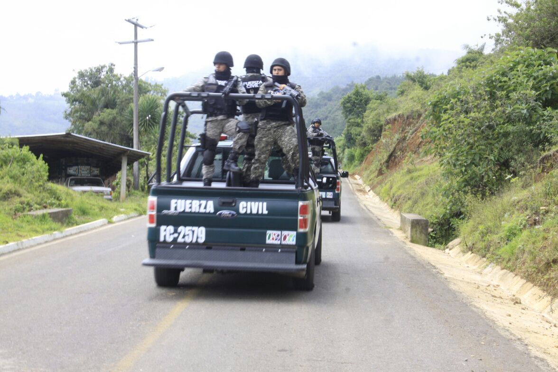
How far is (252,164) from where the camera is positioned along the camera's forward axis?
25.3 ft

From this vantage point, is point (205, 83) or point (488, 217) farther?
point (488, 217)

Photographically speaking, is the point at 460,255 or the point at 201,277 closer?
the point at 201,277

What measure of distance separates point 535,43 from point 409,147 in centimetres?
1554

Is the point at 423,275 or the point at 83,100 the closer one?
the point at 423,275

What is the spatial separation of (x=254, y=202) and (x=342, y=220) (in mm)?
11960

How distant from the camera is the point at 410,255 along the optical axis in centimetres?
1155

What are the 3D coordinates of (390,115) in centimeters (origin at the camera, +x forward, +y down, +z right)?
(4544, -543, 857)

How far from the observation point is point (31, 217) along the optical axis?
13.4 m

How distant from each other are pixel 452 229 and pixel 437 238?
43cm

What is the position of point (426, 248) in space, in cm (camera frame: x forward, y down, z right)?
(1332, 141, 334)

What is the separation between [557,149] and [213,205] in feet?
27.2

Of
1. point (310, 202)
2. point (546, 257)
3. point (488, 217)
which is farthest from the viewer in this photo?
point (488, 217)

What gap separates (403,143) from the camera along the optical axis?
3669cm

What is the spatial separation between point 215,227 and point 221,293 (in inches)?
38.8

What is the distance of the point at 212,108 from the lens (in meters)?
7.34

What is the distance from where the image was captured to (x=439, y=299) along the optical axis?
747 cm

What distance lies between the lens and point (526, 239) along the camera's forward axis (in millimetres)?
9328

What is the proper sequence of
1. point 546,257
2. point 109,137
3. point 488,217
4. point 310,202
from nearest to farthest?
1. point 310,202
2. point 546,257
3. point 488,217
4. point 109,137

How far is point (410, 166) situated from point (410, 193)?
754cm

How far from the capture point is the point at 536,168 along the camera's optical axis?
12.4 meters

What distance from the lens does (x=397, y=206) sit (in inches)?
939

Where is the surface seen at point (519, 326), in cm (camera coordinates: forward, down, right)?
(655, 156, 267)
